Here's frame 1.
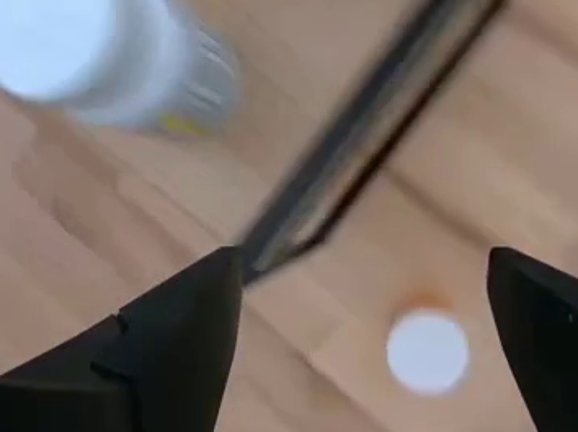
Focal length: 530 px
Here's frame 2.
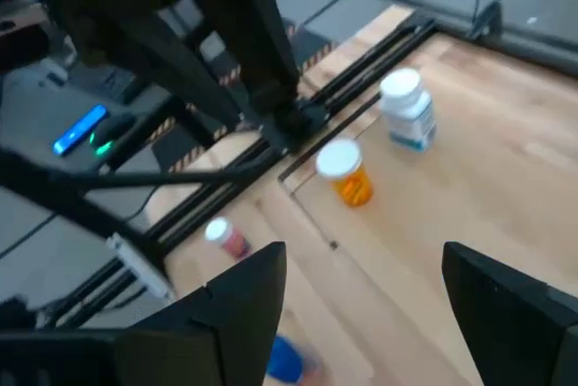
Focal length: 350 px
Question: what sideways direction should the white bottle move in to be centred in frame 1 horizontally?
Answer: right

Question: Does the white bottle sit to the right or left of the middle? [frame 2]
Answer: right

